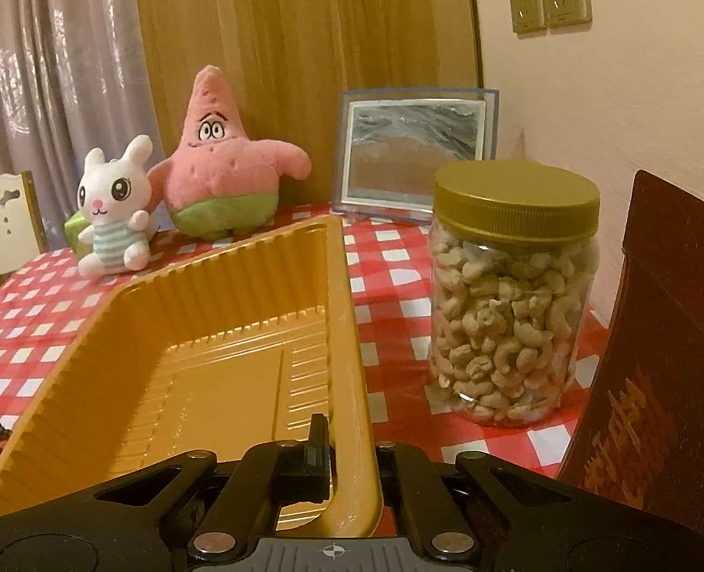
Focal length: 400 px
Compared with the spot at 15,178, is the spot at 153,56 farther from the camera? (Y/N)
N
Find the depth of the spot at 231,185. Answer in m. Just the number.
0.484
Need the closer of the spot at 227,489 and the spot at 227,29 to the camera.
spot at 227,489
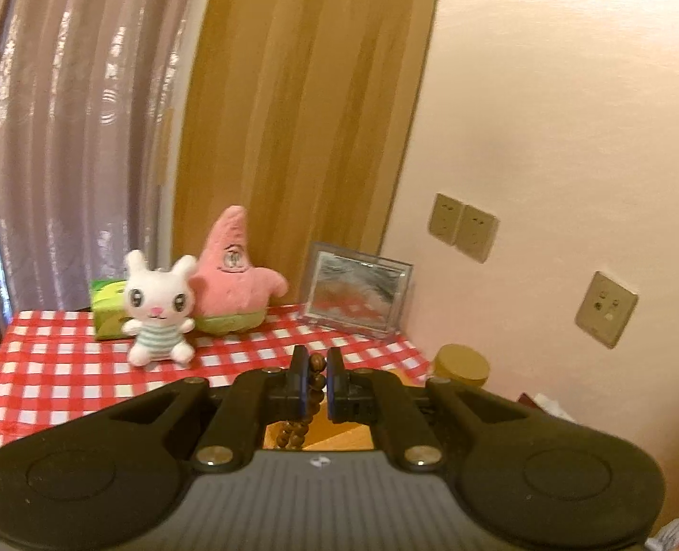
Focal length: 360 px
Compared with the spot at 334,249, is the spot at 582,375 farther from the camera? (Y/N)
N
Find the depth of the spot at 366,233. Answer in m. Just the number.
0.843
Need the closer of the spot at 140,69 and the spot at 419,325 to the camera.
spot at 419,325
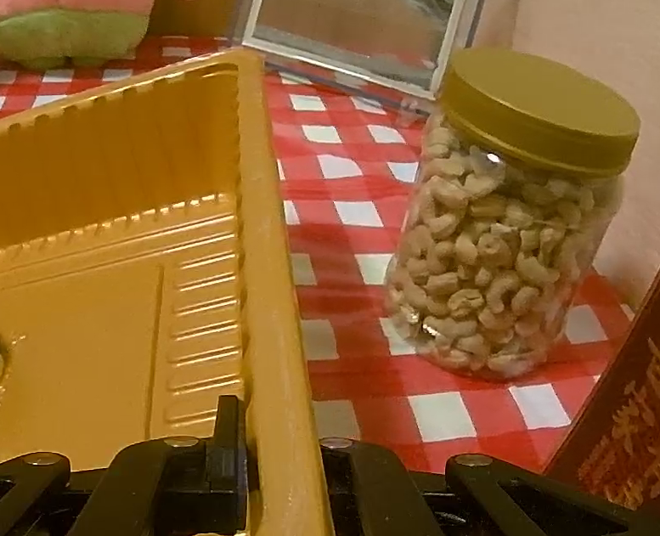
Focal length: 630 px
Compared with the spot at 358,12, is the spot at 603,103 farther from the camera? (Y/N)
N
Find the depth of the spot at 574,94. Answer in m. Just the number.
0.260
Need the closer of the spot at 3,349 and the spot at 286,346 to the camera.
spot at 286,346
